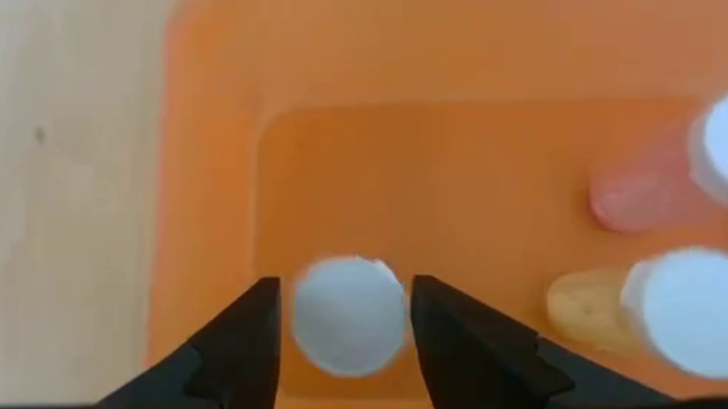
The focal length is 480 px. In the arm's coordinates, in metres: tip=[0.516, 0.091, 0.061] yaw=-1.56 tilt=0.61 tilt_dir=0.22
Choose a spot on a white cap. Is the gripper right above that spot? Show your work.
White cap: at (697, 299)
Spot straight below the gripper: (353, 302)
Offset right in the picture ≈ 0.071 m
Offset up in the picture ≈ 0.000 m
Picture right, in the arm's axes = (cos(yaw), sin(yaw)) = (cos(-1.56), sin(-1.56)) = (0.011, -1.000)
Picture up, in the arm's axes = (-sin(yaw), cos(yaw)) = (1.000, 0.011)
Move = offset right × picture right + offset up × picture up = 0.071 × (0.011, -1.000) + 0.000 × (1.000, 0.011) = (0.001, -0.071) m
Target = tip + move = (0.516, 0.091) + (0.001, -0.071) = (0.517, 0.020) m
Distance to move = √(0.001² + (-0.071)²) = 0.071 m
Lined up (within 0.02 m)? 0.071 ≥ 0.02, so no
